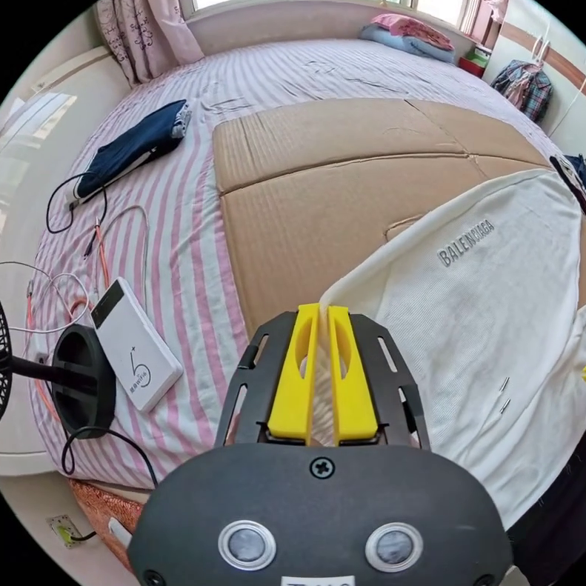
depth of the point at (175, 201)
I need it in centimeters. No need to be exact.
40 cm
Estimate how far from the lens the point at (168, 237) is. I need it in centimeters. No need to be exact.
37 cm
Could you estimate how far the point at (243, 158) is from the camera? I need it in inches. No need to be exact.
15 in
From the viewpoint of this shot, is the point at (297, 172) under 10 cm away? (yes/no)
no
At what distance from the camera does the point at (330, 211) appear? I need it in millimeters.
298 mm
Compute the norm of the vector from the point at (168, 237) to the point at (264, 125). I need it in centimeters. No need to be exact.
36 cm
